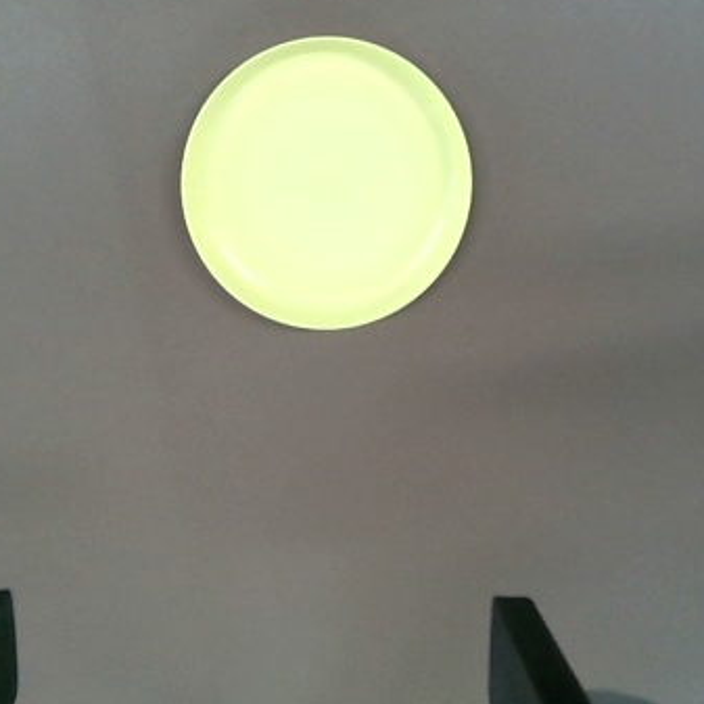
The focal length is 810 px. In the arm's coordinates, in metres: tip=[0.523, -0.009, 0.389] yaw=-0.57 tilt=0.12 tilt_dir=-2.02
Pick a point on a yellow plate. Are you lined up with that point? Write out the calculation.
Yellow plate: at (329, 184)
Where the gripper would land: (284, 279)
Error right in the picture: about 0.030 m
Error up in the picture: about 0.062 m
Picture right, in the arm's axes = (cos(yaw), sin(yaw)) = (cos(-0.57), sin(-0.57)) = (0.842, -0.540)
Picture up, in the arm's axes = (-sin(yaw), cos(yaw)) = (0.540, 0.842)
Move = error right * picture right + error up * picture up = 0.030 * (0.842, -0.540) + 0.062 * (0.540, 0.842) = (0.059, 0.036) m
Target = tip + move = (0.523, -0.009) + (0.059, 0.036) = (0.582, 0.027) m
Distance to move = sqrt(0.059^2 + 0.036^2) = 0.069 m
Lined up (within 0.02 m)? 0.069 >= 0.02, so no
